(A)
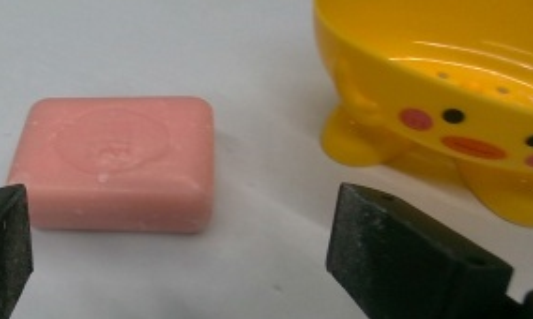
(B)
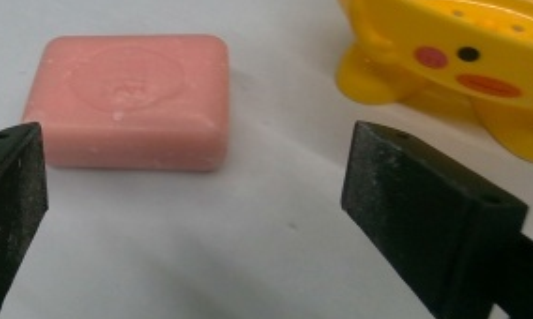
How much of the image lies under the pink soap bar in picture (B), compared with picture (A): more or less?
more
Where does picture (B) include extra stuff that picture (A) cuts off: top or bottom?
bottom
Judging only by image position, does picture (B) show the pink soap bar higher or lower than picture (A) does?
higher
